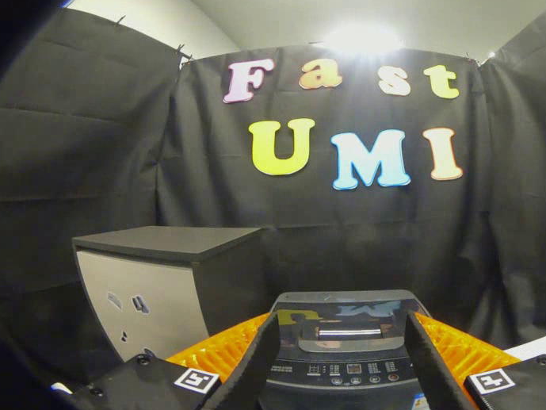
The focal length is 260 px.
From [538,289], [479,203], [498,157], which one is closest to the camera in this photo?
[538,289]

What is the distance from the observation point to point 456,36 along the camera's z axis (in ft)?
3.572

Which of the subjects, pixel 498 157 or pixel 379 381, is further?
pixel 498 157

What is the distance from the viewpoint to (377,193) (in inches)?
42.73

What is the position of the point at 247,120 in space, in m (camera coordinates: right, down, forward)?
(-0.150, -0.483, 1.265)

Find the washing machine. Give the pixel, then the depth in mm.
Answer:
[342,387], 254 mm

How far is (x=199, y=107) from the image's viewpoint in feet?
4.195

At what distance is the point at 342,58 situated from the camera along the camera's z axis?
3.896 feet

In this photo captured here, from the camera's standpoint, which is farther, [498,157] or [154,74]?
[154,74]

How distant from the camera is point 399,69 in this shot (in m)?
1.106

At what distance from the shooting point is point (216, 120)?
126.1 cm

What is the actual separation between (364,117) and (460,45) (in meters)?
1.072

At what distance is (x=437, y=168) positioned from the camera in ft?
3.330

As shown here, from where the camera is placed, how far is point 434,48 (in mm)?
1159

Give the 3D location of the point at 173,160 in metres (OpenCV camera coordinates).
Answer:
(-0.518, -0.252, 1.235)

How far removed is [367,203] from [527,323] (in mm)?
931

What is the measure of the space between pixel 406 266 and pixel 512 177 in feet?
2.200

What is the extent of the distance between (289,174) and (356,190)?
1.050 ft

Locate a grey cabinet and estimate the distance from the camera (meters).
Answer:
(152, 292), 0.405 meters
